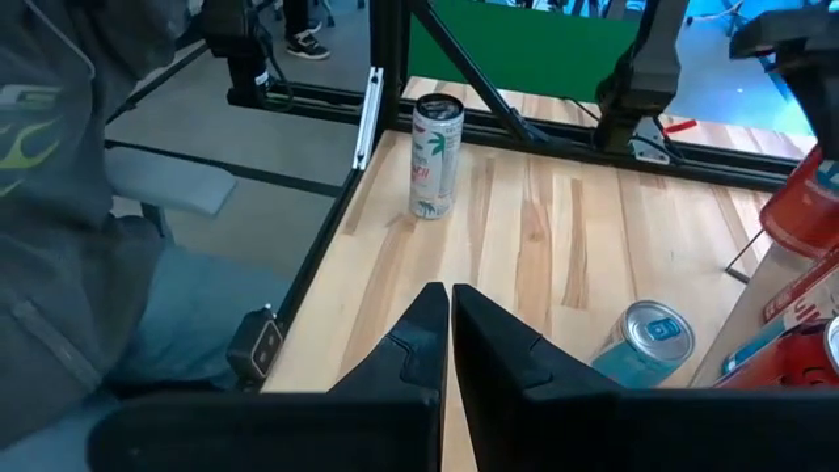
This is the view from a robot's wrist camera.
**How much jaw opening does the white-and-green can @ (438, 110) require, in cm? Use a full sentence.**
In reality, the white-and-green can @ (438, 110) is 5.2 cm wide.

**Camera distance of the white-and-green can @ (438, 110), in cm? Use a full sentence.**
Relative to the camera, the white-and-green can @ (438, 110) sits at a depth of 46.9 cm.

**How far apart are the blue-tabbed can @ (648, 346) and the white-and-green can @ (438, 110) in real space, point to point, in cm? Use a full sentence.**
As the crow flies, the blue-tabbed can @ (648, 346) to the white-and-green can @ (438, 110) is 30.7 cm.

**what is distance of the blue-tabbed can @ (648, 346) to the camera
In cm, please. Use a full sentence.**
The camera's distance to the blue-tabbed can @ (648, 346) comes out to 31.0 cm.

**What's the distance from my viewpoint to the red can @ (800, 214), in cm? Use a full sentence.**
The scene depth at the red can @ (800, 214) is 30.7 cm.

